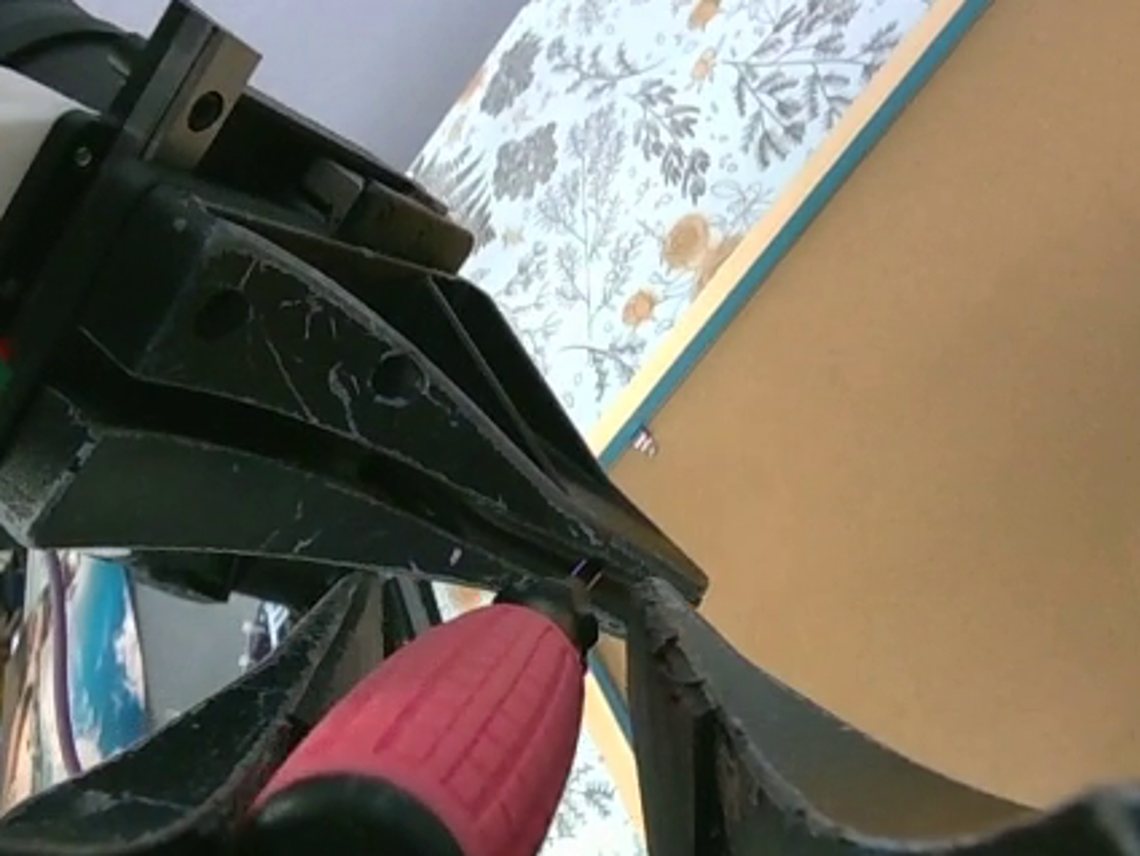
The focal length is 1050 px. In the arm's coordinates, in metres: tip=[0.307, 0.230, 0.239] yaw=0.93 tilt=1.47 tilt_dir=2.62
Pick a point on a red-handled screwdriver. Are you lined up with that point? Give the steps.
Red-handled screwdriver: pixel (382, 854)
Spot straight below the gripper: (1105, 819)
Gap right in the image ≈ 0.033 m (measured in the arm's xy plane; from this camera angle, the point appears left of the landing spot)
Gap up in the image ≈ -0.045 m
Image right, in the arm's axes = (cos(yaw), sin(yaw)) = (cos(0.93), sin(0.93)) = (0.598, 0.802)
Image up, in the arm's axes = (-sin(yaw), cos(yaw)) = (-0.802, 0.598)
Move = gap right × image right + gap up × image up = 0.033 × (0.598, 0.802) + (-0.045) × (-0.802, 0.598) = (0.056, 0.000) m
Target = tip + move = (0.307, 0.230) + (0.056, 0.000) = (0.363, 0.230) m
Length of the move = √(0.056² + 0.000²) = 0.056 m
Lined up (within 0.02 m)? 0.056 ≥ 0.02, so no
